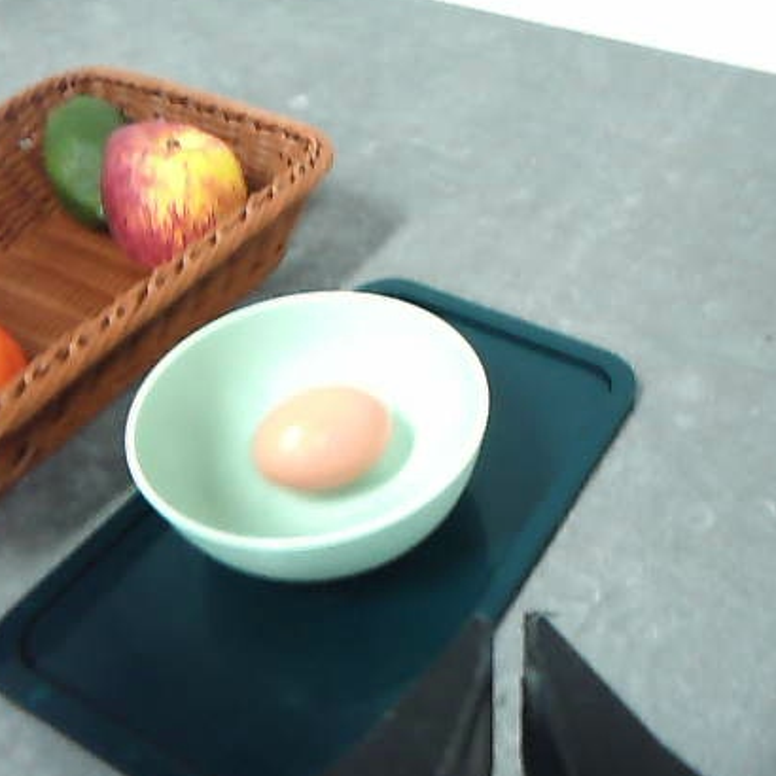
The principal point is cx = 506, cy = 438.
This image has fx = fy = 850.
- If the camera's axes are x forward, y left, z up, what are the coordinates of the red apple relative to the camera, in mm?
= (410, 159, 125)
